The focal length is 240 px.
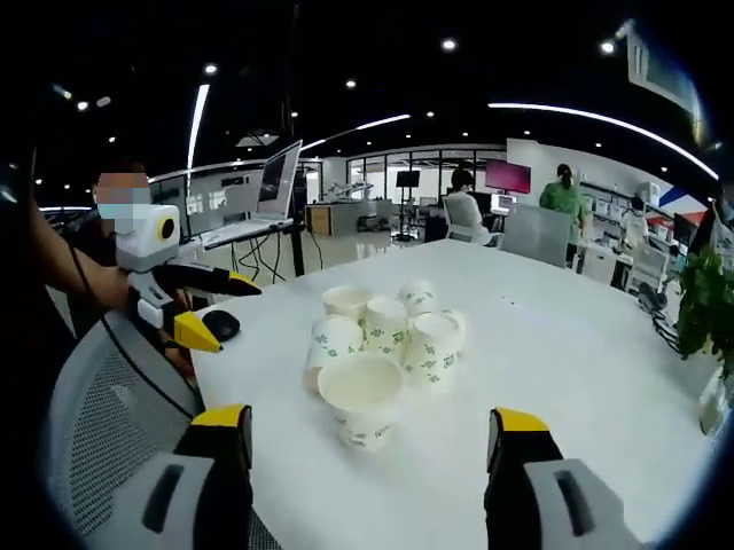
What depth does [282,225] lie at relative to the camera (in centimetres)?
64.4

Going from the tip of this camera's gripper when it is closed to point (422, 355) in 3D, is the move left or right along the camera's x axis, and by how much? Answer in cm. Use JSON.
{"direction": "right", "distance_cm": 5.1}

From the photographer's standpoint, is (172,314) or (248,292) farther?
(248,292)

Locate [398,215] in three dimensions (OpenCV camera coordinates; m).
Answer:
(0.683, -1.768, 5.218)

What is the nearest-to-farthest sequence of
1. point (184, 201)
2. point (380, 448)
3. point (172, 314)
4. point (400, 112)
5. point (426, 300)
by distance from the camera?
point (172, 314), point (380, 448), point (426, 300), point (400, 112), point (184, 201)

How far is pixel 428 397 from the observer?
27.5 centimetres

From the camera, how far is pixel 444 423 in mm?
235

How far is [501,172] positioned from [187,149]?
18.741 feet

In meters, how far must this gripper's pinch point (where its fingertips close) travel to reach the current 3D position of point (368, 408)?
0.05

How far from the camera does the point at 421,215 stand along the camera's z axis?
491.7 centimetres

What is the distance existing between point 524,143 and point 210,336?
567.8cm

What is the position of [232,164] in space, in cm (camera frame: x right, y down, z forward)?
(-340.3, -326.8, 472.7)

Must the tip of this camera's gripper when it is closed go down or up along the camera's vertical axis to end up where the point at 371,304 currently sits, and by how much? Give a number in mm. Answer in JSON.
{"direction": "up", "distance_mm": 42}

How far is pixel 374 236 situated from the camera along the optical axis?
506.0 centimetres

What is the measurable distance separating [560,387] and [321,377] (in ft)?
1.09

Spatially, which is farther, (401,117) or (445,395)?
(401,117)

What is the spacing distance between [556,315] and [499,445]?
0.55m

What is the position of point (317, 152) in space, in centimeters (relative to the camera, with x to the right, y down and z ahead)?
(-127.2, -354.0, 520.9)

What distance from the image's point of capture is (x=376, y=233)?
5.33m

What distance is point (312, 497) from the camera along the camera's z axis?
0.15 metres

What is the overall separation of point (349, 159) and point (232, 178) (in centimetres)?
300.6

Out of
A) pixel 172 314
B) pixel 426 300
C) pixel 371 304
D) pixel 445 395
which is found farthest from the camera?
pixel 426 300

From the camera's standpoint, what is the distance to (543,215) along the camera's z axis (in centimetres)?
118.9

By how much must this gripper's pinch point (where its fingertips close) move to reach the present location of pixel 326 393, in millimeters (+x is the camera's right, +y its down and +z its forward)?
(-45, 24, 52)

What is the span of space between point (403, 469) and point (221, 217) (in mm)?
6389

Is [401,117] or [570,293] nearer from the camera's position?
[570,293]

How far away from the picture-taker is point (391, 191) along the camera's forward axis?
5.26 m
